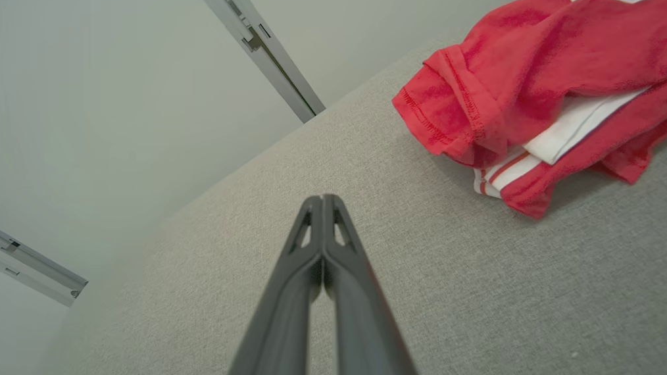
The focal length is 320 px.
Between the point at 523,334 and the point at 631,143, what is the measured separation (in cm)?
13.1

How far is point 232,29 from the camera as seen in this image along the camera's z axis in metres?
0.706

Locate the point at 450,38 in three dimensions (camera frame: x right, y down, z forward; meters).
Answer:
(0.161, -0.207, 0.454)

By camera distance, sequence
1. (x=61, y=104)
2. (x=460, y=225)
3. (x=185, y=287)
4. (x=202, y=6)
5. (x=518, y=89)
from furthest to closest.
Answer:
(x=61, y=104)
(x=202, y=6)
(x=185, y=287)
(x=460, y=225)
(x=518, y=89)

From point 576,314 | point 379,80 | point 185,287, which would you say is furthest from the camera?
point 379,80

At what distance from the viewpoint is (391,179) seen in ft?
1.022

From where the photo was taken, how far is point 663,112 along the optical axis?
0.186 m

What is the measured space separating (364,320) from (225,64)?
798mm

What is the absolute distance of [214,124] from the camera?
830mm

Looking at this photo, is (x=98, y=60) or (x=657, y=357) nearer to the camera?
(x=657, y=357)

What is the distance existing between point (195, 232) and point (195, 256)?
6.1cm

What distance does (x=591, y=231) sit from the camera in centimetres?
19.9

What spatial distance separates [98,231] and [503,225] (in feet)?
3.794

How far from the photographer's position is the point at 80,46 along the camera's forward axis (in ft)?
2.221

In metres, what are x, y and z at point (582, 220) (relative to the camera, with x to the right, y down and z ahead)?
(0.150, 0.020, 0.205)

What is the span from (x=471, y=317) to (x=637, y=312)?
80 millimetres

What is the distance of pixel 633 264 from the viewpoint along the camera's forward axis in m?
0.181

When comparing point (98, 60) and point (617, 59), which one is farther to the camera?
point (98, 60)

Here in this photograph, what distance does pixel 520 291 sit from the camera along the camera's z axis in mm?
202

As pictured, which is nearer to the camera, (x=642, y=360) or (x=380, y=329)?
(x=380, y=329)

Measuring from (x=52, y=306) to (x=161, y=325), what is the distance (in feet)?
2.935

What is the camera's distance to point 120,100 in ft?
2.498

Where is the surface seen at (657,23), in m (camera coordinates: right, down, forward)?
(0.191, -0.097, 0.191)
